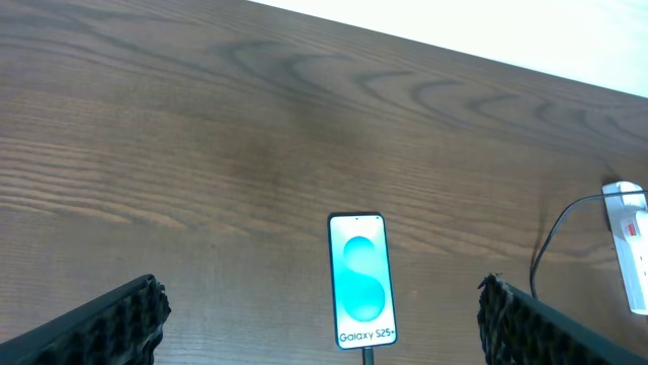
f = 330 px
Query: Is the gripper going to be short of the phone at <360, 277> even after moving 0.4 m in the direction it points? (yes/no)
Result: No
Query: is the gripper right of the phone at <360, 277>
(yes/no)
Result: No
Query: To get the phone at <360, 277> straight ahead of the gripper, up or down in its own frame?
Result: Down
